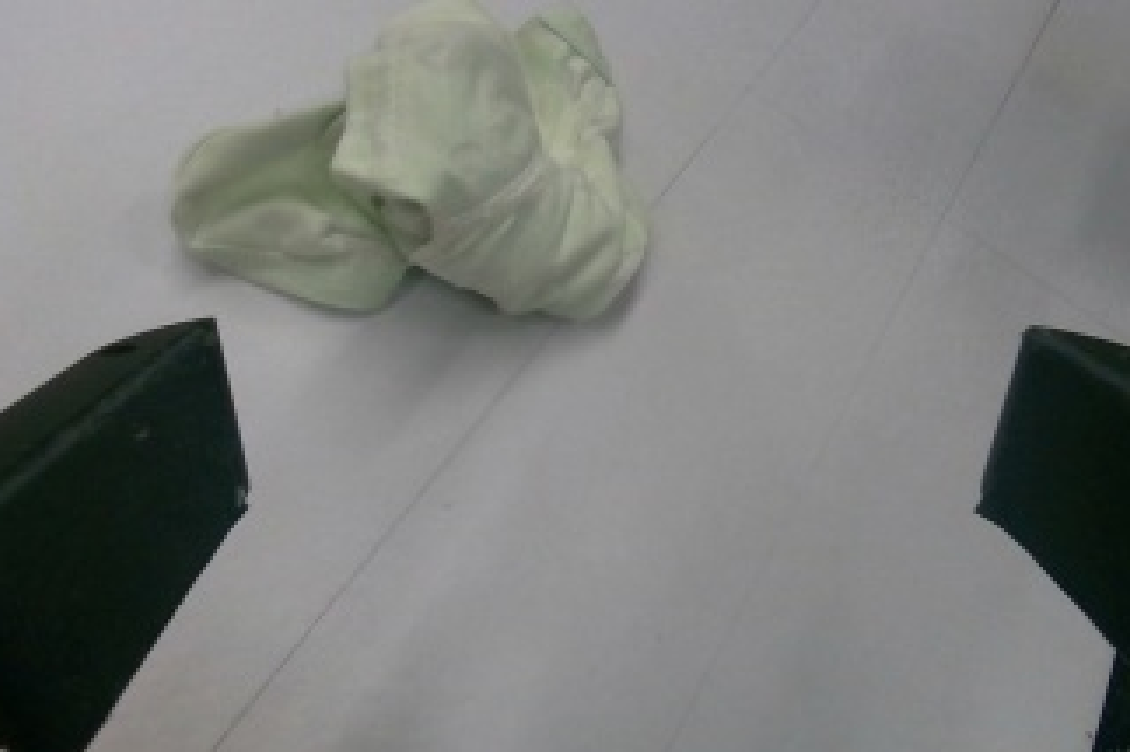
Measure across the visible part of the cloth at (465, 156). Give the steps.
Actual span ≈ 11.7 cm
Endpoints: (196, 148), (615, 162)
Span in pixels = √((615 − 196)² + (162 − 148)²) = 419 px
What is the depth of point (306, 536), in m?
0.20
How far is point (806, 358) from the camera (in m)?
0.25
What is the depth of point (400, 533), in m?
0.20
